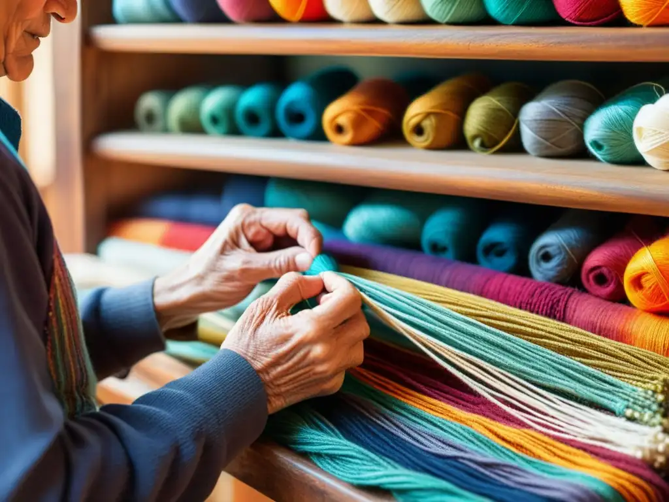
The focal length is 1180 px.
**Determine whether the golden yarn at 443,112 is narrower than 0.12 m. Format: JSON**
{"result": true}

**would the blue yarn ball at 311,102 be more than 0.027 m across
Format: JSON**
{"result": true}

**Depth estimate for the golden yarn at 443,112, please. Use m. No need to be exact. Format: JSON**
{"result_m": 1.2}

